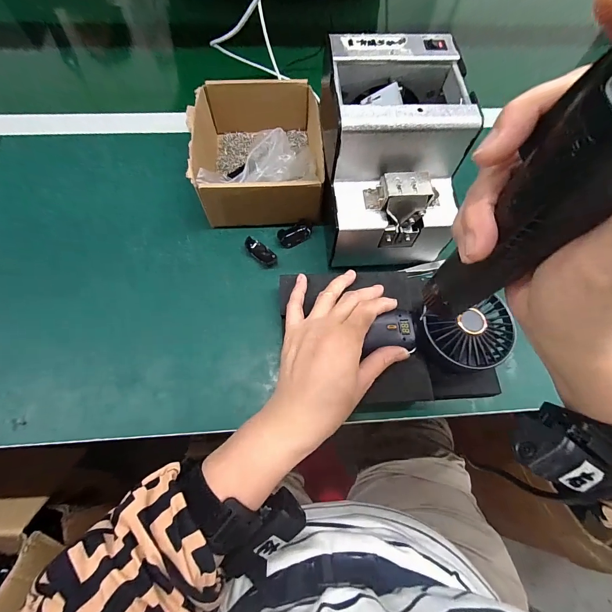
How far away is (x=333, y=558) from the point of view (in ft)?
0.968

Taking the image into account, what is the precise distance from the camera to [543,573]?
3.079 feet

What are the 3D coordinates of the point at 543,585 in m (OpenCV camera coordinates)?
(0.667, 0.785, 0.928)

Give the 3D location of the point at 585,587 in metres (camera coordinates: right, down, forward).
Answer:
(0.740, 0.745, 0.875)

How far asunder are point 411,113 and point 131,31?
4.726 ft

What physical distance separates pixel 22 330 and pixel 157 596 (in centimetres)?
30.5

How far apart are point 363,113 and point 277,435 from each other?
0.271 m

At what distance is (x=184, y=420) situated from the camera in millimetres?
326

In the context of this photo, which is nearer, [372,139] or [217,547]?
[217,547]

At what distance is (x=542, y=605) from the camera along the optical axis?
0.911m

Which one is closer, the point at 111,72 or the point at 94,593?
the point at 94,593

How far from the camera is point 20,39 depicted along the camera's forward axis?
81.4cm

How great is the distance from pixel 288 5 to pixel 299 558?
952 mm

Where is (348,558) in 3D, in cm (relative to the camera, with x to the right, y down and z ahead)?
(3.8, 22.7, 29.6)

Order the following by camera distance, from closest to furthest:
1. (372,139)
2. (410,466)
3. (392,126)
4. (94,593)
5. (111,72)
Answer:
(94,593) < (392,126) < (372,139) < (410,466) < (111,72)

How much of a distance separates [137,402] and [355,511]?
11.09 inches

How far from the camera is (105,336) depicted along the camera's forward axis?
363 millimetres

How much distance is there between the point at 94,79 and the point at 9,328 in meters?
1.227

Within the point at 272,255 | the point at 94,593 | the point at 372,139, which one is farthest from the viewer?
the point at 272,255

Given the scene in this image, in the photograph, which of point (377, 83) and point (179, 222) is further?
point (179, 222)

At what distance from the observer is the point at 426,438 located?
55.7 centimetres

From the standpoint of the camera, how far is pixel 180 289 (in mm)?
383

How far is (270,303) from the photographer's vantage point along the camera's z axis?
1.236 ft
